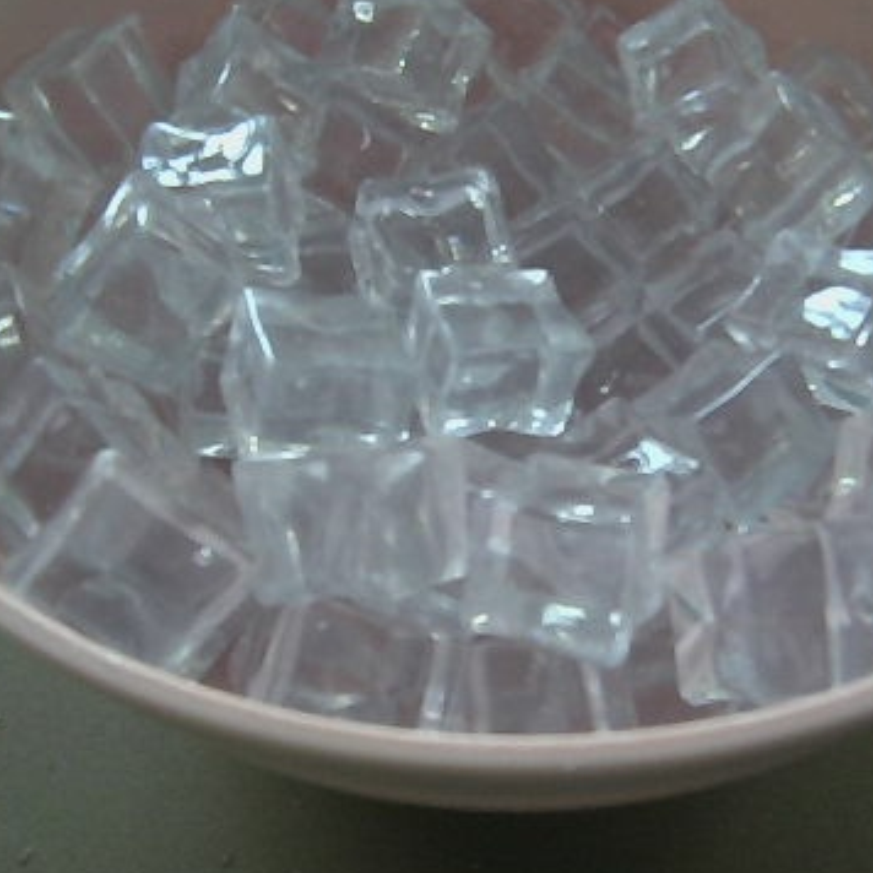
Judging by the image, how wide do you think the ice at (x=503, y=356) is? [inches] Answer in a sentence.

I'd estimate 1 in.

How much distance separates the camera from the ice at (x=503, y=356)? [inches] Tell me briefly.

Roughly 7 in.

